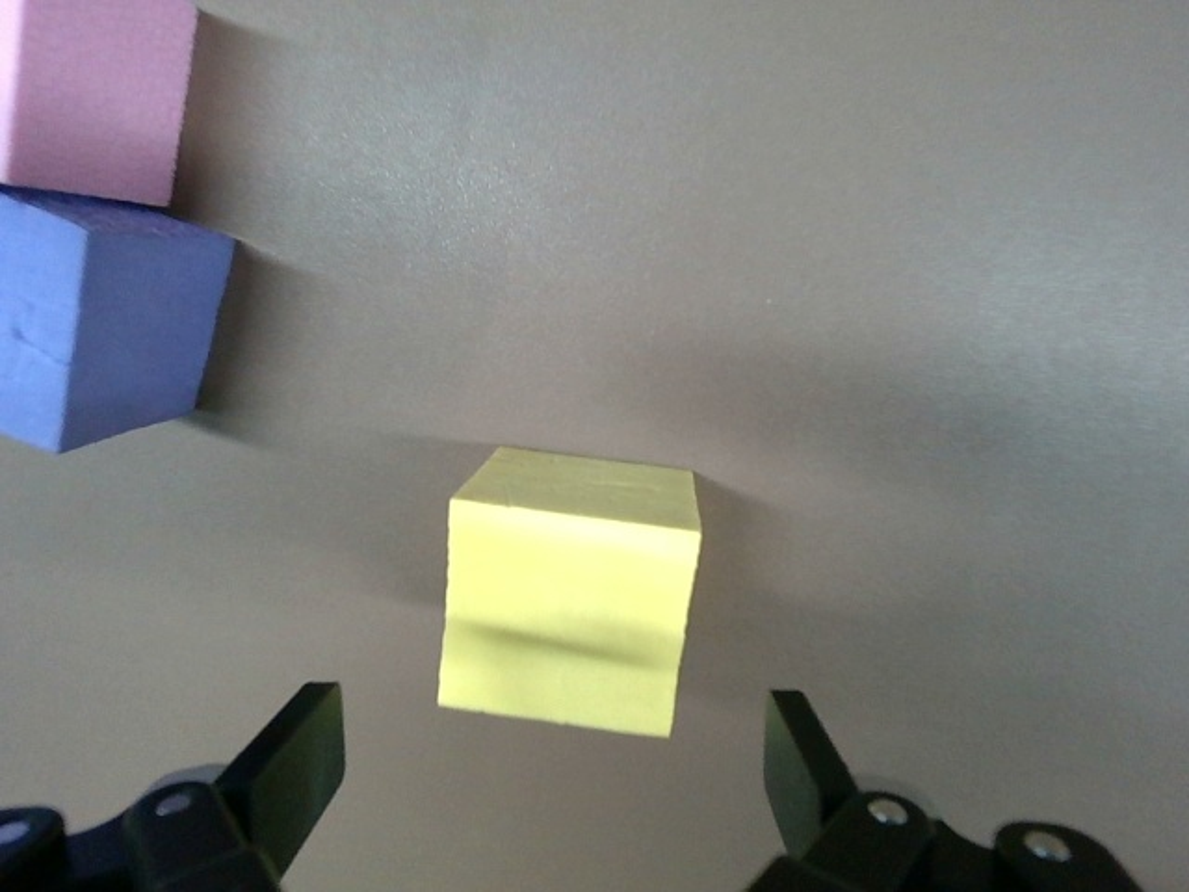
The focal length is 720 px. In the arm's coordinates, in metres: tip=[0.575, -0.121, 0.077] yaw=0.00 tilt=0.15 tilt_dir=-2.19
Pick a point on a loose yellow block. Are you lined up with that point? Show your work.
Loose yellow block: at (571, 591)
Where the gripper would land: (569, 670)
Offset right in the image ≈ 0.001 m
Offset up in the image ≈ 0.022 m
Image right, in the arm's axes = (cos(yaw), sin(yaw)) = (cos(0.00), sin(0.00)) = (1.000, 0.000)
Image up, in the arm's axes = (-sin(yaw), cos(yaw)) = (0.000, 1.000)
Move = offset right × image right + offset up × image up = 0.001 × (1.000, 0.000) + 0.022 × (0.000, 1.000) = (0.001, 0.022) m
New position = tip + move = (0.575, -0.121) + (0.001, 0.022) = (0.576, -0.099) m
Length of the move = √(0.001² + 0.022²) = 0.022 m
Lined up (within 0.02 m)? 0.022 ≥ 0.02, so no
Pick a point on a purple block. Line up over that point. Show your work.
Purple block: at (101, 314)
Where the gripper would land: (569, 670)
Offset right in the image ≈ -0.122 m
Offset up in the image ≈ 0.093 m
Image right, in the arm's axes = (cos(yaw), sin(yaw)) = (cos(0.00), sin(0.00)) = (1.000, 0.000)
Image up, in the arm's axes = (-sin(yaw), cos(yaw)) = (0.000, 1.000)
Move = offset right × image right + offset up × image up = -0.122 × (1.000, 0.000) + 0.093 × (0.000, 1.000) = (-0.122, 0.093) m
New position = tip + move = (0.575, -0.121) + (-0.122, 0.093) = (0.453, -0.028) m
Length of the move = √((-0.122)² + 0.093²) = 0.153 m
Already lined up (within 0.02 m)? 0.153 ≥ 0.02, so no
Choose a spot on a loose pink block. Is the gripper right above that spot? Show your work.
Loose pink block: at (93, 93)
Where the gripper would land: (569, 670)
Offset right in the image ≈ -0.126 m
Offset up in the image ≈ 0.151 m
Image right, in the arm's axes = (cos(yaw), sin(yaw)) = (cos(0.00), sin(0.00)) = (1.000, 0.000)
Image up, in the arm's axes = (-sin(yaw), cos(yaw)) = (0.000, 1.000)
Move = offset right × image right + offset up × image up = -0.126 × (1.000, 0.000) + 0.151 × (0.000, 1.000) = (-0.126, 0.151) m
New position = tip + move = (0.575, -0.121) + (-0.126, 0.151) = (0.449, 0.030) m
Length of the move = √((-0.126)² + 0.151²) = 0.197 m
Lined up (within 0.02 m)? 0.197 ≥ 0.02, so no
